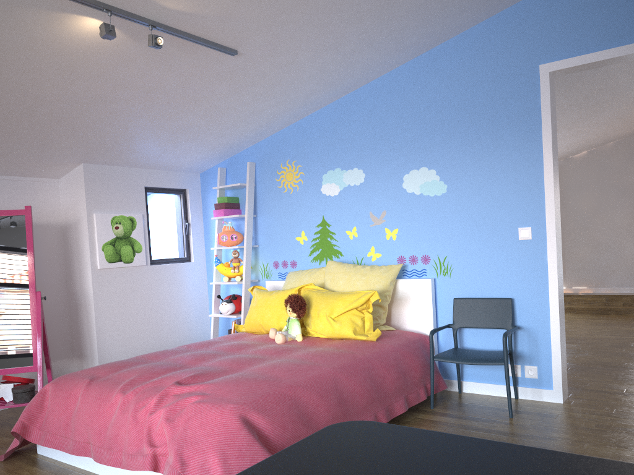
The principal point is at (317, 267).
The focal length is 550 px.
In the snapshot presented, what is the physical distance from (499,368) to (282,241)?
2063 mm

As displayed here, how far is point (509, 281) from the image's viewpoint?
3.62 meters

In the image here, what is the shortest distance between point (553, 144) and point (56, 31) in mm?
2856

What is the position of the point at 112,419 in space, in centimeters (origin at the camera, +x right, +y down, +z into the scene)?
(-99, 74, 266)

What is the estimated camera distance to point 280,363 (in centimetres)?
294

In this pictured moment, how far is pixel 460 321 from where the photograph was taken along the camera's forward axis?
373 centimetres

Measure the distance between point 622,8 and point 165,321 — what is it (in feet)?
13.4

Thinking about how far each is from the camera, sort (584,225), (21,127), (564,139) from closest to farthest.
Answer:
(21,127) → (564,139) → (584,225)

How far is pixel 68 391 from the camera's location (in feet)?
9.70

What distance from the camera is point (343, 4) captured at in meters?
2.99

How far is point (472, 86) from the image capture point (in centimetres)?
367

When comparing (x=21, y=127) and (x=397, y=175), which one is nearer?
(x=21, y=127)

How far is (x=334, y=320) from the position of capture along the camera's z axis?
3564 millimetres

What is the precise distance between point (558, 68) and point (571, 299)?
6.69 m

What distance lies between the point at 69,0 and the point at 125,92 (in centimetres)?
96

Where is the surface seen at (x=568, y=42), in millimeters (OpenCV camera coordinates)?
(1517, -1359, 3313)

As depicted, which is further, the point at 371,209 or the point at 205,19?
the point at 371,209

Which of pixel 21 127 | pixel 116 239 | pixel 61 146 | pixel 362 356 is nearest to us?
pixel 362 356

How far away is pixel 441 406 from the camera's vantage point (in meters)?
3.56

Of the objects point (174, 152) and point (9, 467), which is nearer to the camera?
point (9, 467)

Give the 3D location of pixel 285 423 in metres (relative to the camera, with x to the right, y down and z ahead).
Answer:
(-0.14, 0.70, 2.45)

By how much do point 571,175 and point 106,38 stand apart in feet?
28.3

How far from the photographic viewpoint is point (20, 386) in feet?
12.1
